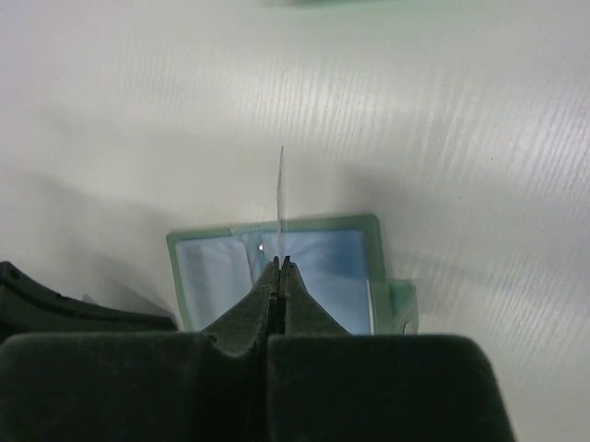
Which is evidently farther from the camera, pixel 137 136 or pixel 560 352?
pixel 137 136

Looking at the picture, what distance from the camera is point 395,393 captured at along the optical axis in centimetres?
3.0

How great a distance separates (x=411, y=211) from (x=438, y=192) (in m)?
0.017

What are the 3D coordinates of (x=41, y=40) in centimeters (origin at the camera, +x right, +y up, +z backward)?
(-20.4, 14.6, -28.5)

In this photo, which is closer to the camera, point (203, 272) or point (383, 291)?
point (383, 291)

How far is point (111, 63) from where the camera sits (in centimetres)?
26.4

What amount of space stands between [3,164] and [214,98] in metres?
0.238

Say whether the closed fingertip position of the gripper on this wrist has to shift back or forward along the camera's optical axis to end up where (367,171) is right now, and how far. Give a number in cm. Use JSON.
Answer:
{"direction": "forward", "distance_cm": 5.9}

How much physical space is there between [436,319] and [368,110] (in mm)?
126

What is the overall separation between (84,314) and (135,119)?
141 millimetres

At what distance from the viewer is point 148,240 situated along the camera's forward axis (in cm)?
27.9

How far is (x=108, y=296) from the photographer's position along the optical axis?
307 mm

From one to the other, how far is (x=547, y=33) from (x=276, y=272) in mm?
167

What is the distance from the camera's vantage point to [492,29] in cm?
17.4

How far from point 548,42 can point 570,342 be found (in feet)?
0.487

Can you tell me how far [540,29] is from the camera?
6.58 inches

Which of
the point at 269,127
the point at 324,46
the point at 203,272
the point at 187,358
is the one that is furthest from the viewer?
the point at 203,272

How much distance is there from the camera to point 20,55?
0.976ft

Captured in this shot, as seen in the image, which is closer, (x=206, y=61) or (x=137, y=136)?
(x=206, y=61)

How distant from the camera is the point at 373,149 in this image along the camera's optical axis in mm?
205

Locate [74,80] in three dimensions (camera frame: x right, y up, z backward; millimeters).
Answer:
(-175, 112, -280)

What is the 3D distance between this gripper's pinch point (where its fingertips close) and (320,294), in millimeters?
90

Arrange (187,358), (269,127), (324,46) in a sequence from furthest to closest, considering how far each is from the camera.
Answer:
(269,127) → (324,46) → (187,358)

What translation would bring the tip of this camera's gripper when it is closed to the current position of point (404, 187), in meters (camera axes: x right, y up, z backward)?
(0.066, 0.040, -0.053)

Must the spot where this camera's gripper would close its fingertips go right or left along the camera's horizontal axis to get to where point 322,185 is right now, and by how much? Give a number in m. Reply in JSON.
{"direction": "right", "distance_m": 0.021}

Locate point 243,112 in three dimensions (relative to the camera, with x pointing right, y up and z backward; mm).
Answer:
(-34, 70, -230)

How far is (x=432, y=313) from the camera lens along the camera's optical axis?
0.208 metres
